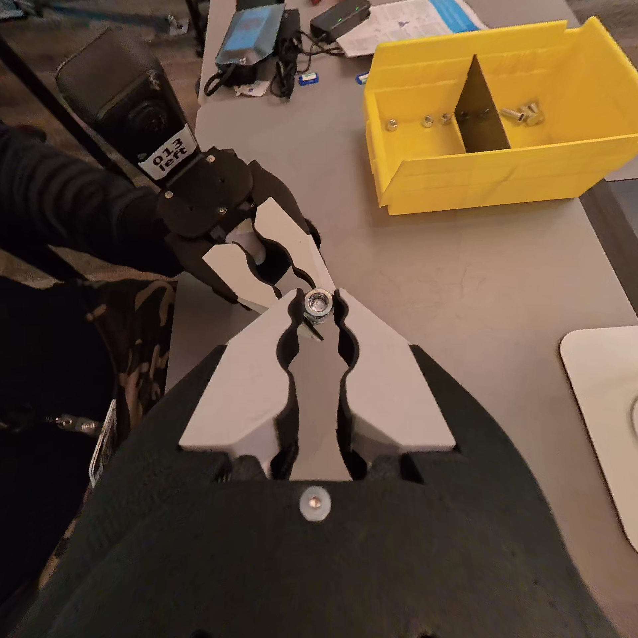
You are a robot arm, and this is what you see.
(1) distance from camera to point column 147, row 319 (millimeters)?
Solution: 372 mm
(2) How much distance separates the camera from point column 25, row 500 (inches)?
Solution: 9.4 in
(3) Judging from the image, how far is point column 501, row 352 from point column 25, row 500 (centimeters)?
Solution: 49.9 cm
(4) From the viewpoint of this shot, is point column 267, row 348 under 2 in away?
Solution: No
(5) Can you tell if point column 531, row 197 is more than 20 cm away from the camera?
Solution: Yes
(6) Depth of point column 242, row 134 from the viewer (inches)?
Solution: 18.3 in
